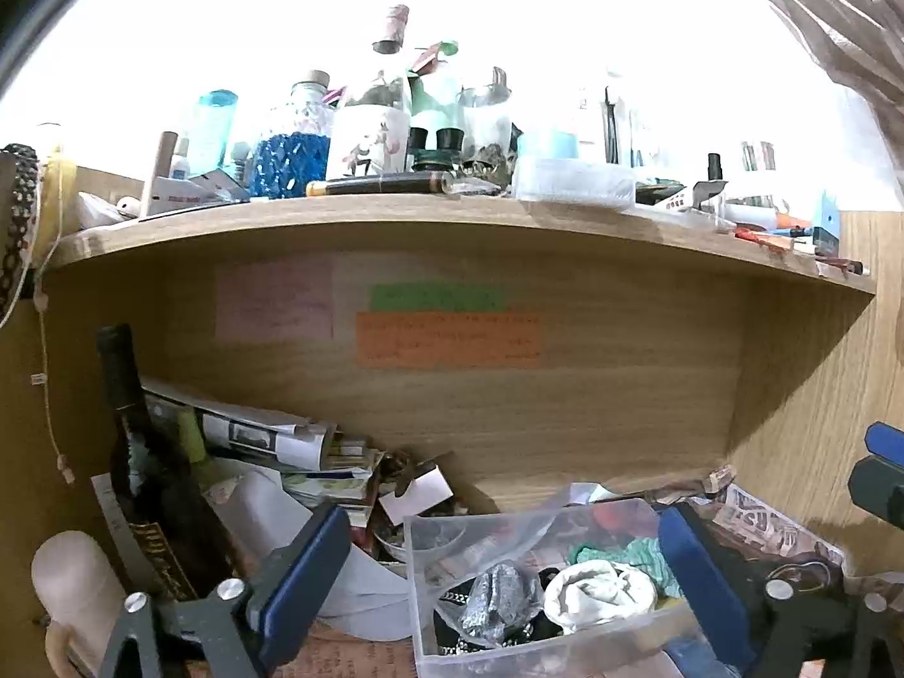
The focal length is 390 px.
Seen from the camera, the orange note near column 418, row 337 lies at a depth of 41 centimeters.
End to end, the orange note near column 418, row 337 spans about 21 centimeters.
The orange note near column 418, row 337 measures 6 centimeters across.
